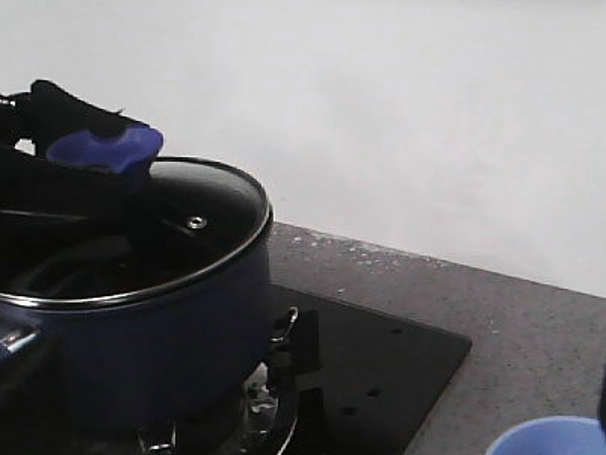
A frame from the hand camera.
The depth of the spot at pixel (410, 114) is 0.584m.
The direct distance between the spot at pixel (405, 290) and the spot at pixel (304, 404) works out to 0.152m.
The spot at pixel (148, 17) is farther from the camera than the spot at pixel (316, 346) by 0.201m.
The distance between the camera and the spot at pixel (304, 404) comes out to 0.488m.
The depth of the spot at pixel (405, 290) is 0.599m.
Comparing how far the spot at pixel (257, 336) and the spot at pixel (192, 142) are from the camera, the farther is the spot at pixel (192, 142).
